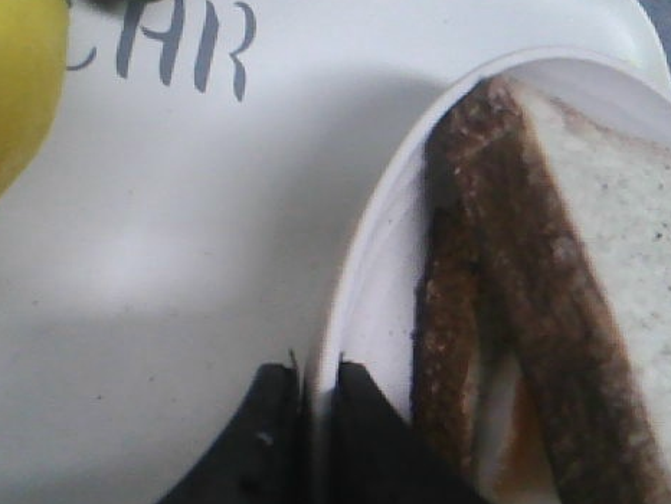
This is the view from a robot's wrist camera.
(1) What is the depth value of point x=568, y=493, in m? Tell me briefly.
Solution: 0.134 metres, roughly.
(2) Does the camera see point x=452, y=419 at a greater distance than point x=579, y=445? Write 1 for yes and 0 for no.
Solution: 1
(3) Need depth of point x=197, y=65 from the camera. I need it in m. Tell me briefly.
Solution: It's 0.195 metres away.
(4) Okay, point x=193, y=6 versus point x=393, y=488: which one's closer to the camera? Tell me briefly.
Solution: It's point x=393, y=488.
(5) What's the range from the camera to point x=638, y=100, in m? Tell me briefly.
Solution: Looks like 0.196 metres.
(6) distance point x=638, y=100 and point x=579, y=445
I need it in m. Tell me briefly.
Solution: Roughly 0.106 metres.
